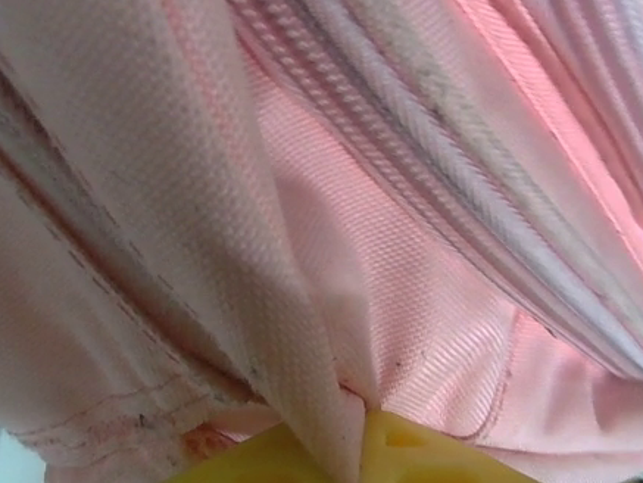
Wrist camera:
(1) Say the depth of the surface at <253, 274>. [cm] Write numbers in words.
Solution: Seven centimetres
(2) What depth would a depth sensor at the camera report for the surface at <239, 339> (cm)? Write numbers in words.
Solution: Seven centimetres
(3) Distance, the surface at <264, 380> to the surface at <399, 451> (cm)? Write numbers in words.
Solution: Two centimetres
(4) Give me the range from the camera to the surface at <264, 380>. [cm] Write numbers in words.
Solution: Seven centimetres
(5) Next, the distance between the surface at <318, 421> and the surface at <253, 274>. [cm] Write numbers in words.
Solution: Two centimetres
